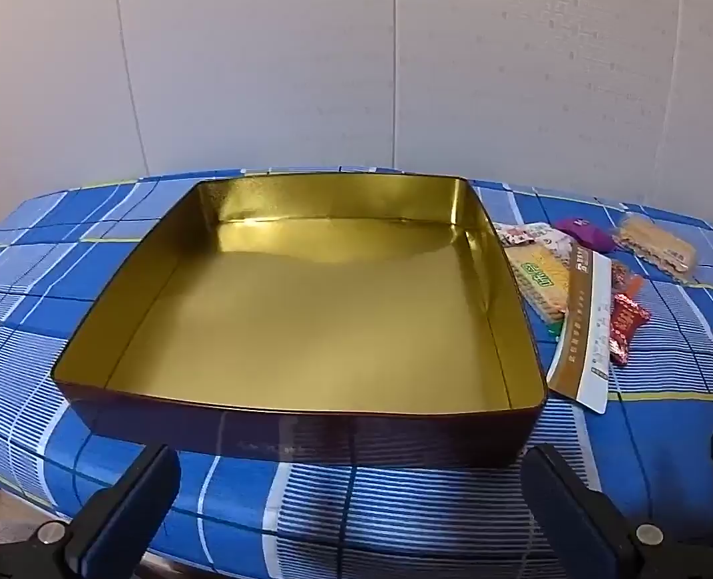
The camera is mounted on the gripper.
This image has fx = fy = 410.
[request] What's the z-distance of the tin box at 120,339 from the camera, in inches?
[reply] That's 10.7 in.
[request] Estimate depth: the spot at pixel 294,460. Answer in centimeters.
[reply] Around 20.4 cm.
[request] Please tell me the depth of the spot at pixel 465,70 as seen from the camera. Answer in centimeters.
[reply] I'd estimate 46.1 cm.
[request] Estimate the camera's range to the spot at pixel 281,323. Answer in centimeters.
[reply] Depth: 29.9 cm.
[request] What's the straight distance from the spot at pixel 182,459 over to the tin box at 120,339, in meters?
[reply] Roughly 0.120 m.
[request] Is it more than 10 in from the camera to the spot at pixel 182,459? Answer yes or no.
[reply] No.
